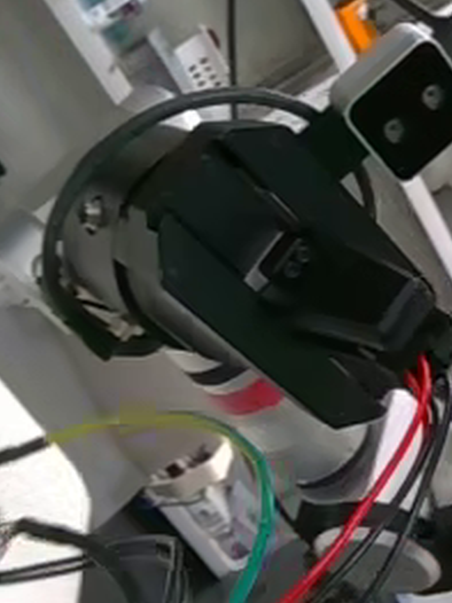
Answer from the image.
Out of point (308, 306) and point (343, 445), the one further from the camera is point (343, 445).
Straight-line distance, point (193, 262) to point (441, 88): twelve centimetres.
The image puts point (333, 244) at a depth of twenty-nine centimetres.
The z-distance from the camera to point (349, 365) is thirty-one centimetres.
